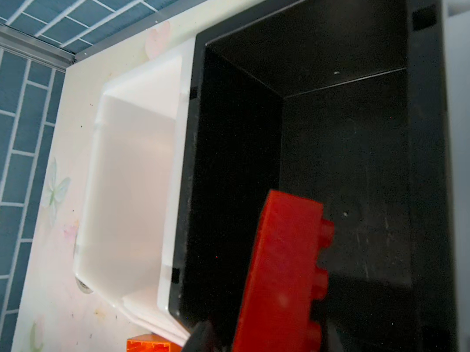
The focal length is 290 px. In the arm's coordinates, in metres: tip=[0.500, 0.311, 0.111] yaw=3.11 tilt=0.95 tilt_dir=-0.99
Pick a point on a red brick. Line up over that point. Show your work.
Red brick: at (282, 279)
Where the gripper would land: (363, 299)
Offset right in the picture ≈ 0.016 m (as if seen from straight overhead; perspective puts the point's pixel left of the landing spot)
Offset up in the picture ≈ 0.018 m
Picture right, in the arm's axes = (cos(yaw), sin(yaw)) = (cos(3.11), sin(3.11)) = (-1.000, 0.032)
Picture up, in the arm's axes = (-sin(yaw), cos(yaw)) = (-0.032, -1.000)
Move = offset right * picture right + offset up * picture up = 0.016 * (-1.000, 0.032) + 0.018 * (-0.032, -1.000) = (-0.017, -0.017) m
New position = tip + move = (0.500, 0.311) + (-0.017, -0.017) = (0.483, 0.294) m
Distance to move = sqrt((-0.017)^2 + (-0.017)^2) = 0.024 m
Lined up to begin with (within 0.02 m)? 0.024 >= 0.02, so no
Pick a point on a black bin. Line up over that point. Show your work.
Black bin: at (336, 28)
Where the gripper would land: (363, 299)
Offset right in the picture ≈ 0.016 m (as if seen from straight overhead; perspective puts the point's pixel left of the landing spot)
Offset up in the picture ≈ 0.122 m
Picture right, in the arm's axes = (cos(yaw), sin(yaw)) = (cos(3.11), sin(3.11)) = (-1.000, 0.032)
Picture up, in the arm's axes = (-sin(yaw), cos(yaw)) = (-0.032, -1.000)
Move = offset right * picture right + offset up * picture up = 0.016 * (-1.000, 0.032) + 0.122 * (-0.032, -1.000) = (-0.020, -0.121) m
New position = tip + move = (0.500, 0.311) + (-0.020, -0.121) = (0.480, 0.190) m
Distance to move = sqrt((-0.020)^2 + (-0.121)^2) = 0.123 m
Lined up to begin with (within 0.02 m)? 0.123 >= 0.02, so no
